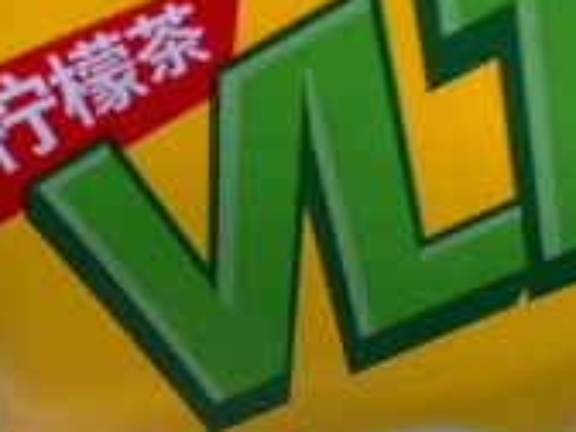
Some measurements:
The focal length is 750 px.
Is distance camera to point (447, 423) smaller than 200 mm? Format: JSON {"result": true}
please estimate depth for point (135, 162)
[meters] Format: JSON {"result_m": 0.054}
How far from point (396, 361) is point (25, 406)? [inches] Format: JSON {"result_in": 1.4}
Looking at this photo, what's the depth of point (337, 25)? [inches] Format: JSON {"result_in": 2.0}
